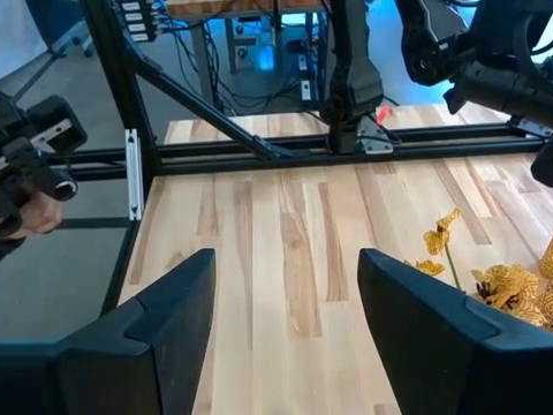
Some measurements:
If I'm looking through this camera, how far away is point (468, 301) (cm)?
approx. 7.5 cm

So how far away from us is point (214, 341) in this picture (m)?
approx. 0.468 m

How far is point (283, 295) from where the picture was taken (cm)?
approx. 51.2 cm

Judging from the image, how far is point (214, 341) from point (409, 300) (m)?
approx. 0.429 m

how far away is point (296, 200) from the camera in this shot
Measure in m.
approx. 0.643 m

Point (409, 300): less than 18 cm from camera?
yes

